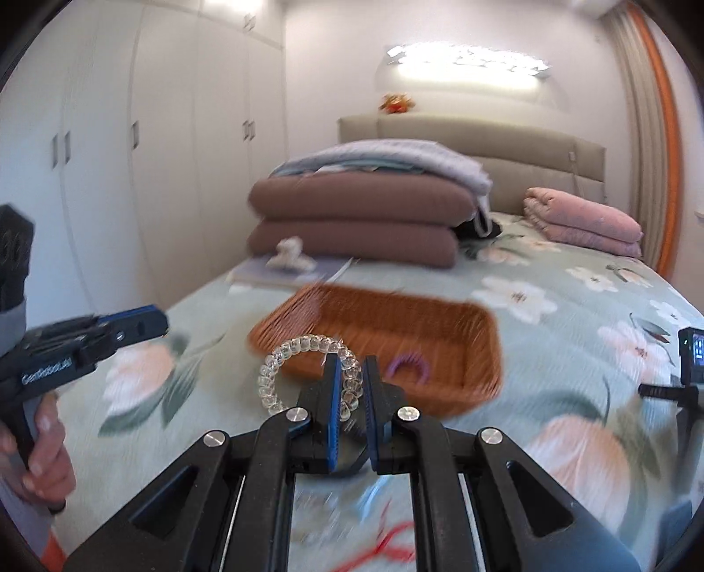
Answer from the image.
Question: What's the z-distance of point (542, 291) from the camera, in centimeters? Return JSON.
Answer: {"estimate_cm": 52.5}

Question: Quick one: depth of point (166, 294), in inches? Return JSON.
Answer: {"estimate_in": 44.5}

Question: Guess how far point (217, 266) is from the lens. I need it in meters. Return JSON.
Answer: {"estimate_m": 1.460}

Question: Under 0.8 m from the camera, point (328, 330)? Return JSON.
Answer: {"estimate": true}

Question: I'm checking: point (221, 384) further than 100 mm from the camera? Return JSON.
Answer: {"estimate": true}

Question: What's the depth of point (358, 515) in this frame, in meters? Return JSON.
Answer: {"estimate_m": 0.171}

